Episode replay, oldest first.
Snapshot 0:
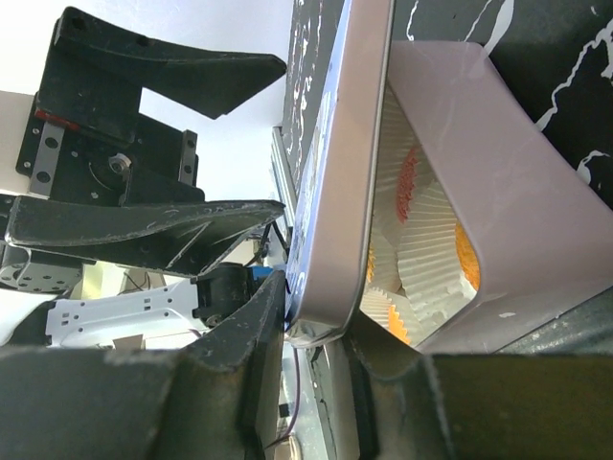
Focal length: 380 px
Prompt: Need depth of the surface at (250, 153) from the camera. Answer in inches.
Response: 29.4 inches

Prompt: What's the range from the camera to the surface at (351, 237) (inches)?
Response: 3.2 inches

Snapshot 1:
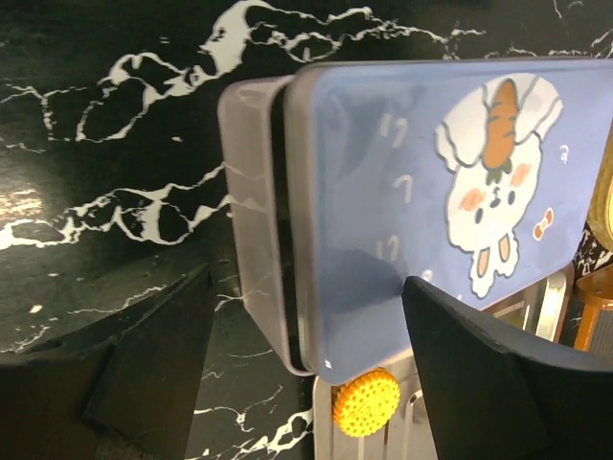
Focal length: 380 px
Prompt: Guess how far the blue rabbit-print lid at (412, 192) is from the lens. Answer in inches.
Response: 5.4 inches

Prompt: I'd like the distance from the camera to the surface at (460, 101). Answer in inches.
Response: 5.3 inches

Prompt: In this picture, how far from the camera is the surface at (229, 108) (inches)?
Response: 5.6 inches

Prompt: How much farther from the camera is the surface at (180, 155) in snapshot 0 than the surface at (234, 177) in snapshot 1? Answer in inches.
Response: 4.1 inches

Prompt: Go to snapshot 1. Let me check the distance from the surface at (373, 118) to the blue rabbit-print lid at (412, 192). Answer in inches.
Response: 1.4 inches

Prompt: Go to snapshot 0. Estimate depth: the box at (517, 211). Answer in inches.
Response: 4.0 inches

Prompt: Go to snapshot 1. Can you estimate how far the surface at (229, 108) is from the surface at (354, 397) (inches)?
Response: 7.3 inches

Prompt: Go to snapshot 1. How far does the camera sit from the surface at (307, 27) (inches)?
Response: 6.3 inches

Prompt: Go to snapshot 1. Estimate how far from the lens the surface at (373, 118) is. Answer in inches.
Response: 4.6 inches

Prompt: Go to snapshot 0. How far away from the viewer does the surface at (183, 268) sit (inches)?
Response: 8.6 inches

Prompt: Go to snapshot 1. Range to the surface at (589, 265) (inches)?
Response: 14.0 inches

